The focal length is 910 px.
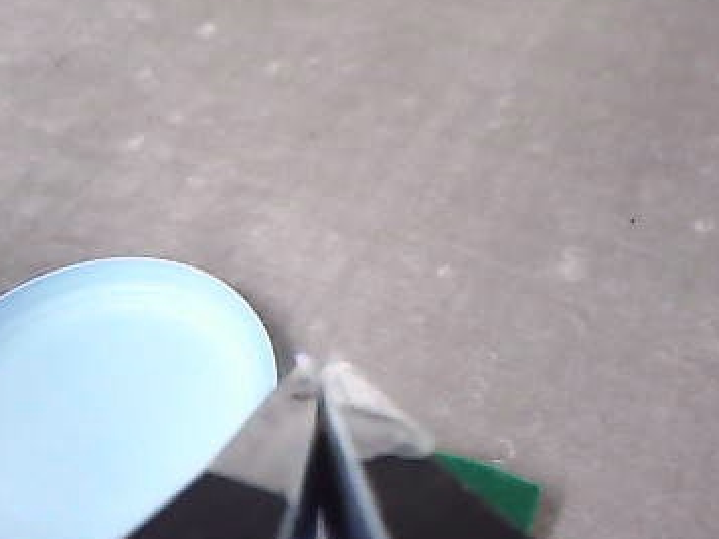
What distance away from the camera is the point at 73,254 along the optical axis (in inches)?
23.05

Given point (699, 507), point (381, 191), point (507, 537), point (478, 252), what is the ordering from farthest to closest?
point (381, 191) → point (478, 252) → point (699, 507) → point (507, 537)

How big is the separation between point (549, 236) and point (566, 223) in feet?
0.051

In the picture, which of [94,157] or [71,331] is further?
[94,157]

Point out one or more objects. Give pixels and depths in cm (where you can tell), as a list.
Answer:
- sponge (493, 493)
- plate (73, 406): 49.8 cm

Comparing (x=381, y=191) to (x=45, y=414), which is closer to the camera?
(x=45, y=414)

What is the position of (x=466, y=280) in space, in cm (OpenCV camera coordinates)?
(6.4, 0.7, 55.3)

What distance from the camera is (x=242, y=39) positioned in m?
0.732

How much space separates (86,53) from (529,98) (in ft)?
1.178

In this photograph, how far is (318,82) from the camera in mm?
689

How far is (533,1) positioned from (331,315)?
35.5 centimetres

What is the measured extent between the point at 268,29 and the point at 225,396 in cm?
36.0

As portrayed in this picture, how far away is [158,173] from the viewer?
0.632 metres

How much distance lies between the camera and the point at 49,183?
63.2 cm

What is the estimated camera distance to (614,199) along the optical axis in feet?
1.932

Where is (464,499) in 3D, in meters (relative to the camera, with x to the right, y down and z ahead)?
(0.010, 0.023, 0.094)

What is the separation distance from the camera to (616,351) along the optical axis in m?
0.514

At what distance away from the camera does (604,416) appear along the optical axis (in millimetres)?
487
